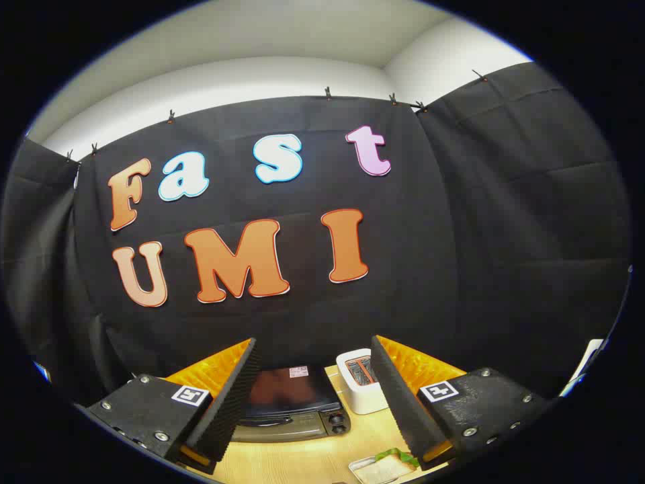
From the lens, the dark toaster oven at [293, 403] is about 0.33 m away.
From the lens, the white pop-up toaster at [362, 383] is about 0.42 m away.
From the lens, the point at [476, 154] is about 0.73 m away.
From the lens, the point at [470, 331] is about 0.77 m away.
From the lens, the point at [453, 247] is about 0.88 m away.
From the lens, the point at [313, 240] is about 0.78 m away.
